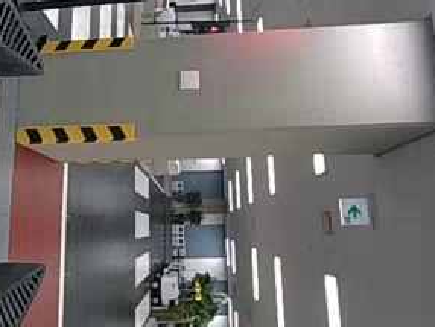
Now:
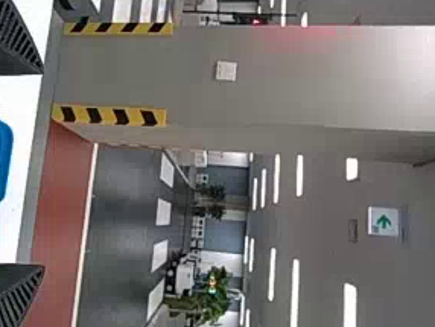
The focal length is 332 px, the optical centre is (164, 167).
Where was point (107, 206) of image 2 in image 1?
[83, 225]
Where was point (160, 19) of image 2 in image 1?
[120, 33]
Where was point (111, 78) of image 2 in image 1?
[75, 96]
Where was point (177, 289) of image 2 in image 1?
[163, 301]
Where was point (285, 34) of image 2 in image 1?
[242, 40]
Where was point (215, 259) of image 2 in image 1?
[198, 265]
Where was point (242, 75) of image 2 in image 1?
[205, 83]
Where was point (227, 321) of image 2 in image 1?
[216, 326]
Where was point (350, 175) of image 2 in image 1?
[319, 170]
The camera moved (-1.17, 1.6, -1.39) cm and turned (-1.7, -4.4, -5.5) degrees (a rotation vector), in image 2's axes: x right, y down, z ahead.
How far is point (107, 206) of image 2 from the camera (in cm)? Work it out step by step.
In image 1: (83, 225)
Lens distortion: small
With the camera's turn undone = (83, 225) rotated by (1.7, 4.4, 5.5) degrees = (105, 207)
Disparity in x = 105 - 107 = -2 px, too small to triangulate
Depth by eye ≈ 379.8 cm
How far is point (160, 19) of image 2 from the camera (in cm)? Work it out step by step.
In image 1: (120, 33)
Lens distortion: small
With the camera's turn undone = (120, 33) rotated by (1.7, 4.4, 5.5) degrees = (159, 20)
Disparity in x = 159 - 160 = -1 px, too small to triangulate
Depth by eye ≈ 577.1 cm
